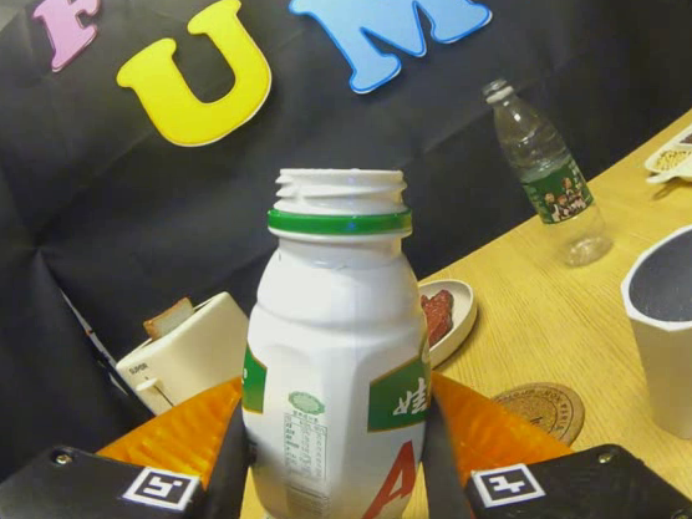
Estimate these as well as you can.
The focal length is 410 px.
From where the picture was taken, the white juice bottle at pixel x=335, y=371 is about 4 inches away.
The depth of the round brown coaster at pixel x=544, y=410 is 7 inches.
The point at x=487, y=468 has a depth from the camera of 3 inches.
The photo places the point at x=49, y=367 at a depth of 28 inches.
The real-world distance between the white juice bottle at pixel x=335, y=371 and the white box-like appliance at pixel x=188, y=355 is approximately 13 inches.
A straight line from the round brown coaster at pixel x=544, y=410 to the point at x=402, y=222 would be 6 inches long.
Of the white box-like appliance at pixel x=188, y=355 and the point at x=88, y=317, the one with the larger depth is the point at x=88, y=317.
